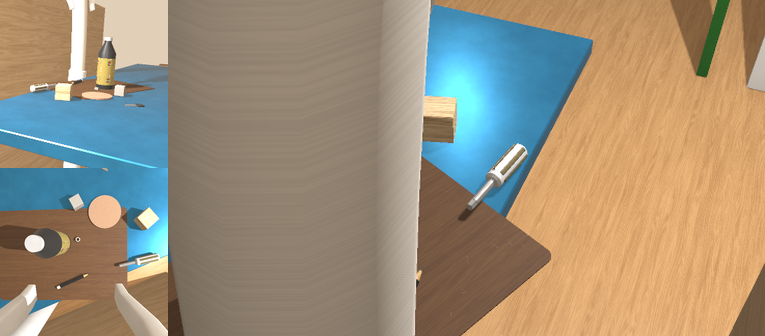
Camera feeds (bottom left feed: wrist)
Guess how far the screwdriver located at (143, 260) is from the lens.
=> About 15.5 inches.
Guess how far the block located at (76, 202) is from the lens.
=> About 15.3 inches.
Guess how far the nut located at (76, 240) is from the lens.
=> About 16.6 inches.
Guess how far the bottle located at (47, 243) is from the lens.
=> About 10.7 inches.
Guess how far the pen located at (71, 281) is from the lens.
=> About 16.8 inches.
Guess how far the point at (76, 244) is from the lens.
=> About 16.9 inches.
